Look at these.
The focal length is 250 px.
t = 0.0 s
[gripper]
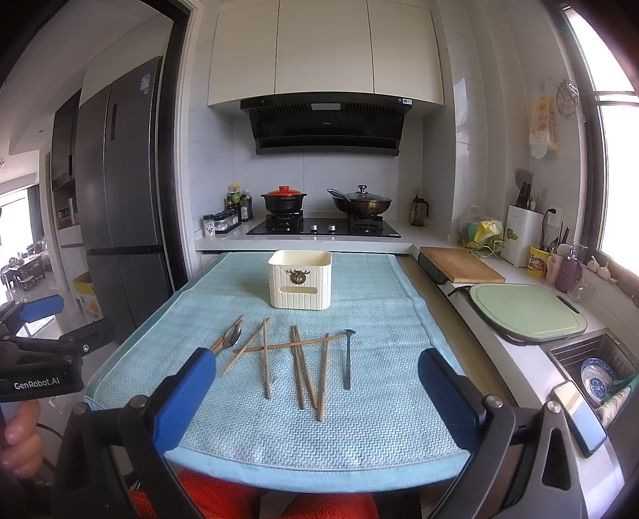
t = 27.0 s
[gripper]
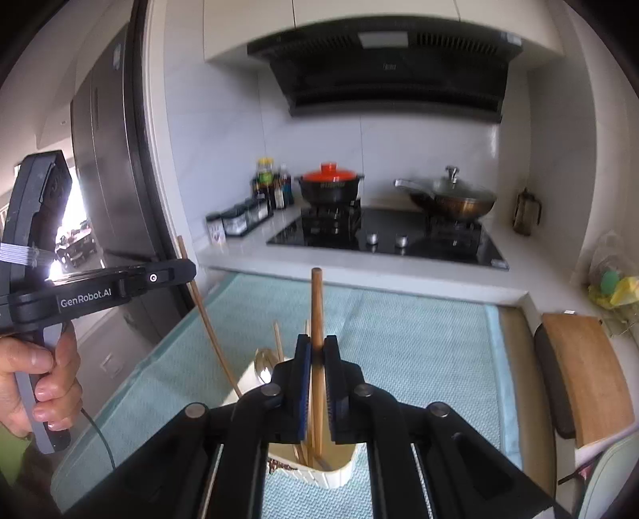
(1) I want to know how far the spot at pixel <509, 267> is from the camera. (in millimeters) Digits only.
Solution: 549
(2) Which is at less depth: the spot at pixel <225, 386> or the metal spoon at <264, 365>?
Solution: metal spoon at <264, 365>
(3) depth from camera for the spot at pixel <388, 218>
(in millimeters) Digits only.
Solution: 914
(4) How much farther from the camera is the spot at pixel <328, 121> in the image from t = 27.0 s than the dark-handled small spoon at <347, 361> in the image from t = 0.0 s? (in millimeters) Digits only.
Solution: 489
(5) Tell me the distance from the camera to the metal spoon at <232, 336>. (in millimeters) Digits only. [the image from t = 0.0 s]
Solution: 512
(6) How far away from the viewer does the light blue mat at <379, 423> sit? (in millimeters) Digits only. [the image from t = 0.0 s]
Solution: 326
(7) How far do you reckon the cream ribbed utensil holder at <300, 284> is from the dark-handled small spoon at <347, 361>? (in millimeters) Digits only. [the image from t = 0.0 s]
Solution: 244
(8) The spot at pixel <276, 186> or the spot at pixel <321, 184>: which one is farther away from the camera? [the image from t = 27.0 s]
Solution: spot at pixel <276, 186>
